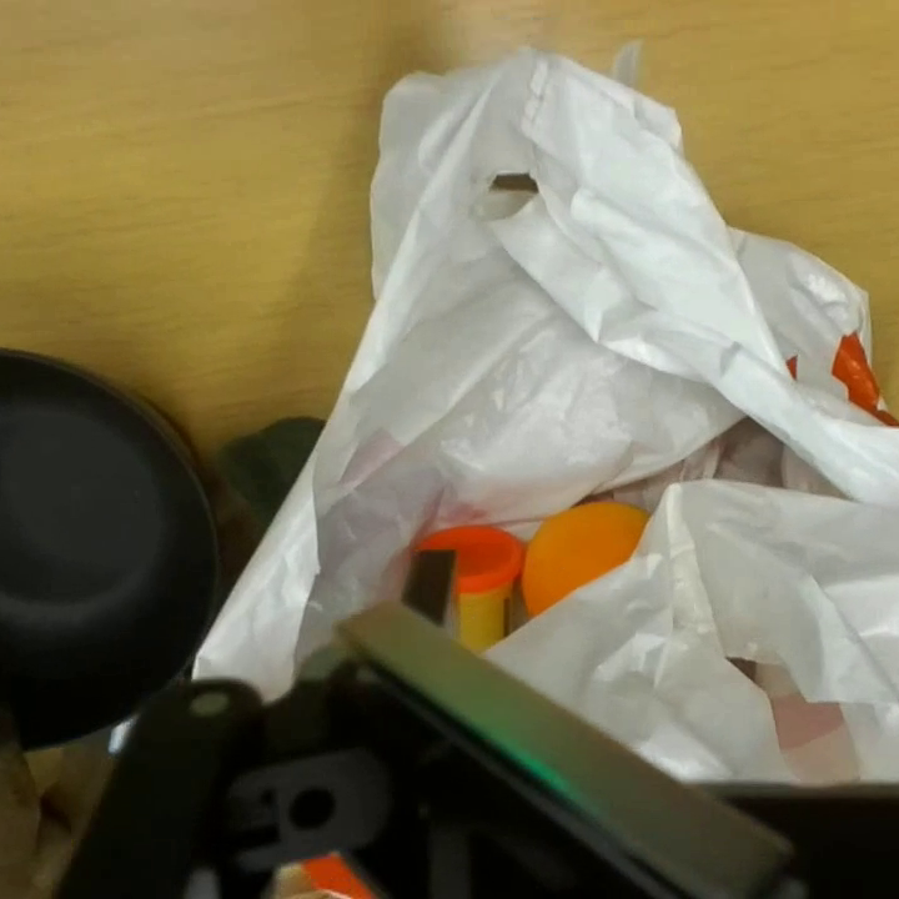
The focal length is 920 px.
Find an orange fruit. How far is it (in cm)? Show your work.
Location: (583, 545)
Opposite edges: (522, 579), (638, 509)
Apparent size = √((638 - 522)² + (579 - 509)²) = 135 px
True size ≈ 6.4 cm
Depth = focal length × true size / apparent size = 920 × 6.4 / 135 = 43.6 cm
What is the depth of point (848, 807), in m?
0.093
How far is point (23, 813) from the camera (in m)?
0.380
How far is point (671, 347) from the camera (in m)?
0.354
